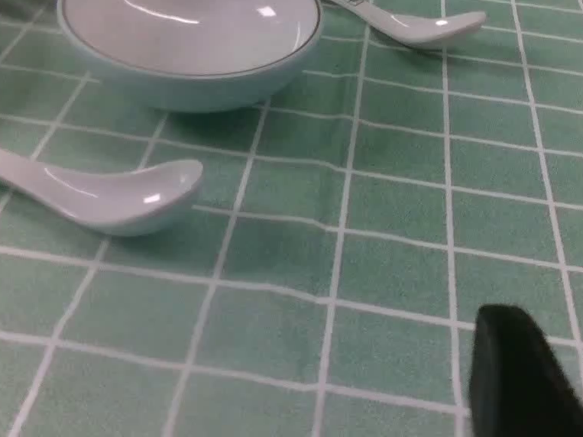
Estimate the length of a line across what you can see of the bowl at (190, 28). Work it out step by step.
True size ≈ 12.0 cm
Opposite edges: (62, 29), (321, 29)
Size in pixels = 321 - 62 = 259 px
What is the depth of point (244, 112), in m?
0.360
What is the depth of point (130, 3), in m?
0.376
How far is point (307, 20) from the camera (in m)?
0.354
